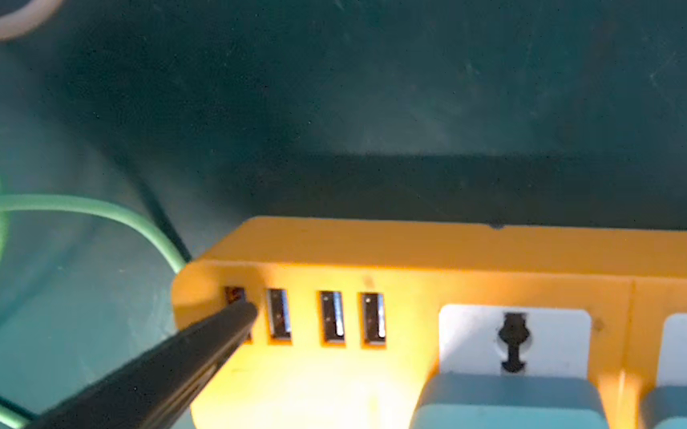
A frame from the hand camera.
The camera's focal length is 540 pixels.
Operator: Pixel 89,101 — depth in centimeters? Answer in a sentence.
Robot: By my estimate, pixel 89,101 is 16.6 centimetres from the camera.
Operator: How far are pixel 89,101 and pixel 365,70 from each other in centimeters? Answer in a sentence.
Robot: The Euclidean distance from pixel 89,101 to pixel 365,70 measures 7.3 centimetres.
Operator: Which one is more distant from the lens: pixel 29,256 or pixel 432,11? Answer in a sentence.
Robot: Measured from the camera, the farther of pixel 29,256 and pixel 432,11 is pixel 29,256.
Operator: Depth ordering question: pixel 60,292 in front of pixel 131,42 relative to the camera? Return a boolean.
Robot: false
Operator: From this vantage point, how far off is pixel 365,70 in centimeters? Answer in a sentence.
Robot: The camera sees pixel 365,70 at a depth of 14.3 centimetres.
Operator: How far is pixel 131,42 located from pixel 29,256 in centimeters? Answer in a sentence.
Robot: The vector from pixel 131,42 to pixel 29,256 has a length of 6.8 centimetres.
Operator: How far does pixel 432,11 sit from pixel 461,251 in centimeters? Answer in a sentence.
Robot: Going straight from pixel 461,251 to pixel 432,11 covers 5.5 centimetres.
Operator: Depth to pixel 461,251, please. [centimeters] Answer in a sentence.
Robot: From where the picture was taken, pixel 461,251 is about 12.5 centimetres away.
